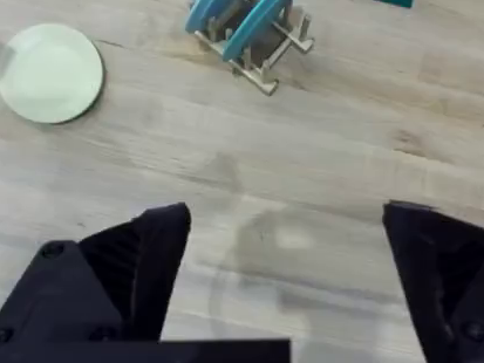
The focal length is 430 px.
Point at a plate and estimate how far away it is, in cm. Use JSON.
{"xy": [52, 74], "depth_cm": 48.9}
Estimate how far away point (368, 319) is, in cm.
49.5
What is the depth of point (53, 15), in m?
0.50
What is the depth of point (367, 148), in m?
0.51
